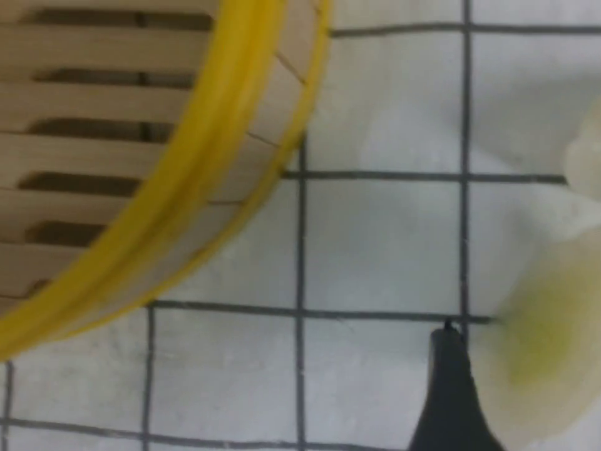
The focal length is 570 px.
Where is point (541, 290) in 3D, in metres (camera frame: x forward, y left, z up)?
(0.152, -0.067, -0.018)

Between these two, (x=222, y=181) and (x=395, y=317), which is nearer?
(x=222, y=181)

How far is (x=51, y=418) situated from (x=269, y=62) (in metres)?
0.14

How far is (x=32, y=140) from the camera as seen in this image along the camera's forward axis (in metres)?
0.15

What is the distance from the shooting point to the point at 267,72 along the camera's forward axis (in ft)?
0.39

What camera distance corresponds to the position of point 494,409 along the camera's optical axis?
15.8cm

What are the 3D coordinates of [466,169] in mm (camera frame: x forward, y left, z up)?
(159, -47, 16)

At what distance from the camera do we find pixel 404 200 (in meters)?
0.16

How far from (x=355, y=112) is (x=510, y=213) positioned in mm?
53

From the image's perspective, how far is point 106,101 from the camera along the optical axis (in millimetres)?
151

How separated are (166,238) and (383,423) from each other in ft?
0.29

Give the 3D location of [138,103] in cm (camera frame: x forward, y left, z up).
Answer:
(15.0, 4.1, 3.1)

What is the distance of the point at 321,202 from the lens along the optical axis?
0.17 meters

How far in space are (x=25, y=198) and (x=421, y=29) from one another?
117 millimetres

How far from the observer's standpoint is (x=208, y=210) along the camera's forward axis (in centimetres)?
13.2

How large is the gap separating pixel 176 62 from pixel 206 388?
0.312 feet

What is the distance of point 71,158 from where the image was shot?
15.4 cm

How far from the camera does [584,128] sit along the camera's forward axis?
0.15m

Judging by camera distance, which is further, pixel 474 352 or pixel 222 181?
pixel 474 352

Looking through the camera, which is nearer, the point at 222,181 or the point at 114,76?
the point at 222,181
